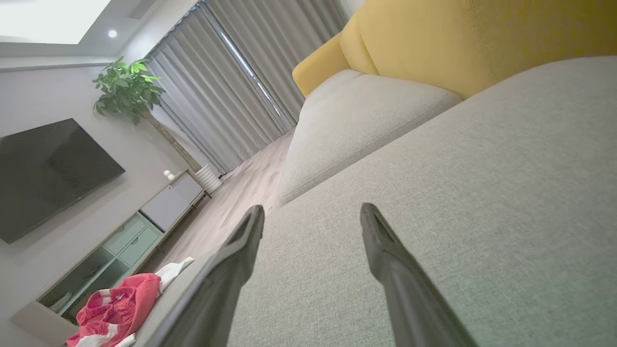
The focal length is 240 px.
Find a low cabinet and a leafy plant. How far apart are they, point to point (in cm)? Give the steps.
Low cabinet: at (159, 212), depth ≈ 237.6 cm
Leafy plant: at (127, 89), depth ≈ 270.1 cm
Gap across the image ≈ 152.4 cm
Depth gap = 270.1 - 237.6 = 32.5 cm
Straight-line distance = sqrt(gap across the image^2 + depth gap^2) = sqrt(152.4^2 + 32.5^2) = 155.8 cm
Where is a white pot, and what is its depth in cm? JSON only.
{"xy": [209, 177], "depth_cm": 338.5}
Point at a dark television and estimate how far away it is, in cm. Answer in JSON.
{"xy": [48, 174], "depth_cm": 192.9}
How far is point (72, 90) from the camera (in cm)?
253.3
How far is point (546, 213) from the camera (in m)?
0.174
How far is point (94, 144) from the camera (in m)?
2.391
